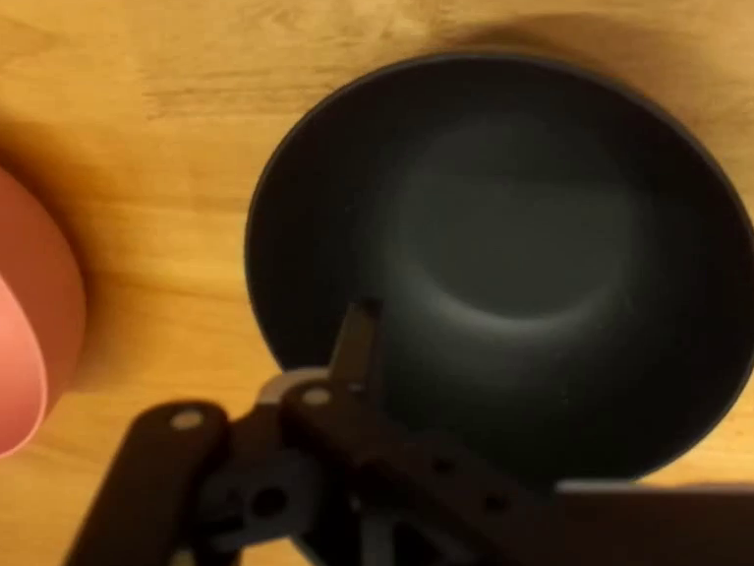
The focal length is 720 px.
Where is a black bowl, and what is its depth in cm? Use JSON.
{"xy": [513, 216], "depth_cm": 28.5}
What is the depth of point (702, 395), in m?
0.243
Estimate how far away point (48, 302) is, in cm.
31.5
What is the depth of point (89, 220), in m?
0.348
